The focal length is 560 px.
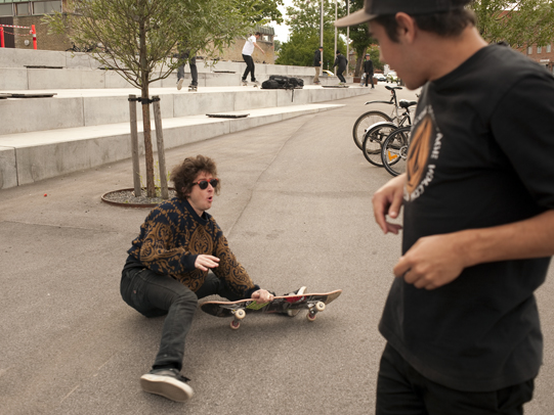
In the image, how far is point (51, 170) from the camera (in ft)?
28.1

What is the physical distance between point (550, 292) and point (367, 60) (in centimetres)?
3887

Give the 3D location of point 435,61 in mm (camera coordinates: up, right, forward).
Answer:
(353, 384, 1360)

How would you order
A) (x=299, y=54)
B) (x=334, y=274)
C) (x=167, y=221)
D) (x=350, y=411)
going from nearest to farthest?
(x=350, y=411)
(x=167, y=221)
(x=334, y=274)
(x=299, y=54)

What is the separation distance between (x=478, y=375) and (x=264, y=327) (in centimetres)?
265

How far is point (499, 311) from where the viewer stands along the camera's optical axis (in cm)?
140

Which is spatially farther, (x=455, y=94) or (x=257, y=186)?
(x=257, y=186)

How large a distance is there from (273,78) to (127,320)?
20708mm

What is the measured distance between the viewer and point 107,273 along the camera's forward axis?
4.81 m

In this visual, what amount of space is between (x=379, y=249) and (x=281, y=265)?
1.14 metres

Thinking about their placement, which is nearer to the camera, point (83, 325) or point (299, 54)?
point (83, 325)

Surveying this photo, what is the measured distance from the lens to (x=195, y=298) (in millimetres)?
3477

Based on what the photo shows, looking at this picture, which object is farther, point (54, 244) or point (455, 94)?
point (54, 244)

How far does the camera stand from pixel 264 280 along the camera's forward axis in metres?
4.80

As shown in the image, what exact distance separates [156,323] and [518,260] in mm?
3027

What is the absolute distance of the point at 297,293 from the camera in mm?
4093

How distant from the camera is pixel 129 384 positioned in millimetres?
3132

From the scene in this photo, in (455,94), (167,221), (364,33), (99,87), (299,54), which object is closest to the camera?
(455,94)

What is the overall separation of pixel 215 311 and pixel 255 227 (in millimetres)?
2660

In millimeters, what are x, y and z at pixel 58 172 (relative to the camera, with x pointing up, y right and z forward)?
(556, -3430, 8744)

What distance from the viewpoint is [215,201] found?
299 inches

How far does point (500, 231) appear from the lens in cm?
126

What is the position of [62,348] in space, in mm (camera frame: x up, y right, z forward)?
(-889, -1351, 3511)
